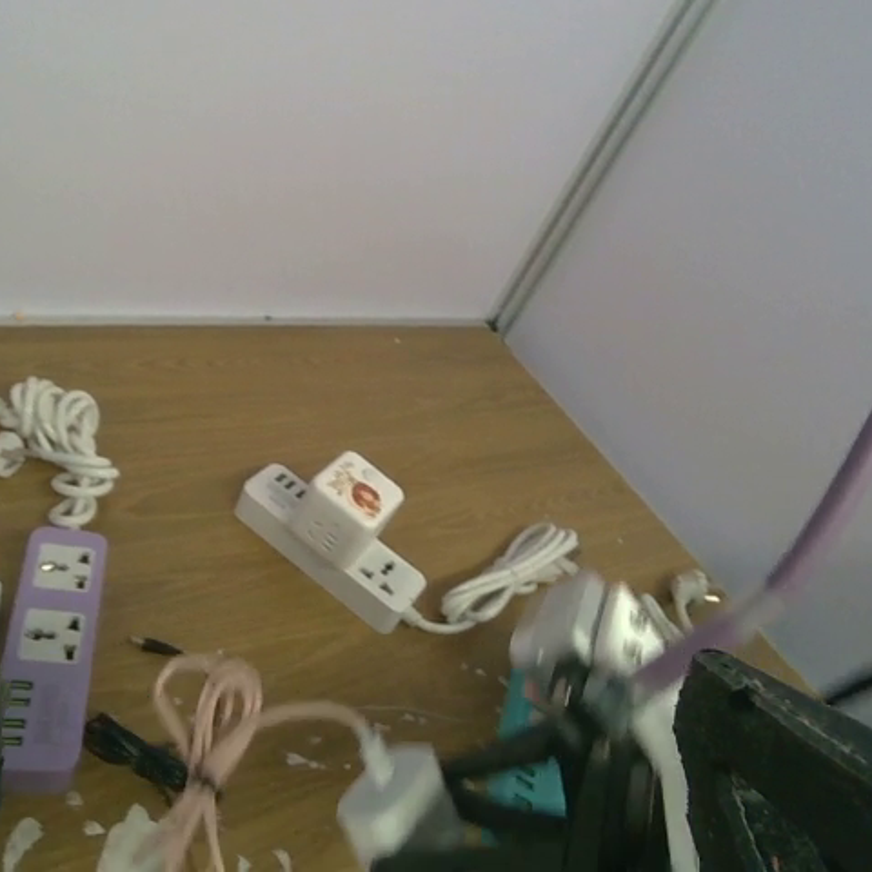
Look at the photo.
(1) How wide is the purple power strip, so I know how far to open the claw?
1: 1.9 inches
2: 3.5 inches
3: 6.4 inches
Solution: 1
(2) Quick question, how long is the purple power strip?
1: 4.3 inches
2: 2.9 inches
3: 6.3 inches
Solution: 3
